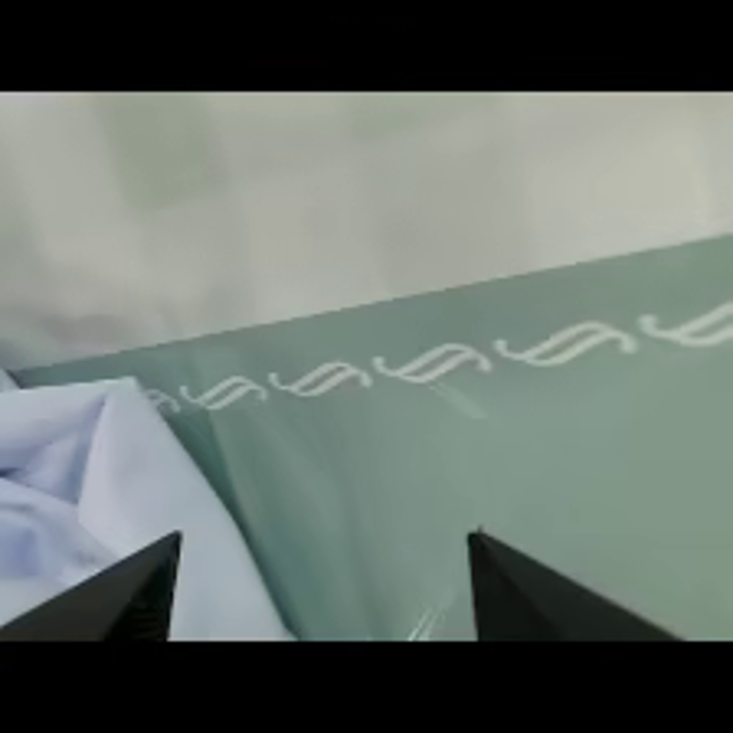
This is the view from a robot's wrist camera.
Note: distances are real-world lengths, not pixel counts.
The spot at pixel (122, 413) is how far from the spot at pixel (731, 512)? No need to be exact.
about 7 inches
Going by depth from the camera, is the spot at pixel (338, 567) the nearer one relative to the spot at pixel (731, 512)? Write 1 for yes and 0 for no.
0
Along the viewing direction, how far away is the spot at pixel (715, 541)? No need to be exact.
about 8 inches
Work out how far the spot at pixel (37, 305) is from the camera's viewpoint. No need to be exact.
about 11 inches
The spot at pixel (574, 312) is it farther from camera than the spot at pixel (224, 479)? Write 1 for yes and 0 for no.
0
